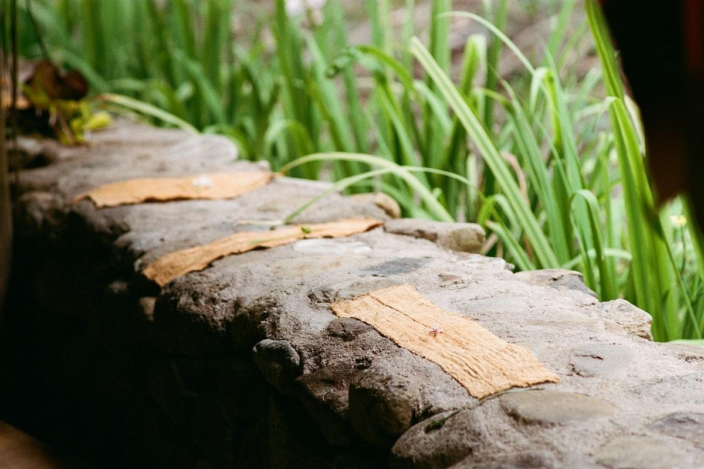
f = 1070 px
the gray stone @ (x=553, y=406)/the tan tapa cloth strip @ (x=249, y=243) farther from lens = the tan tapa cloth strip
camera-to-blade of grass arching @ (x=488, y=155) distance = 1.61 m
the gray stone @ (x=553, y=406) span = 0.12 m
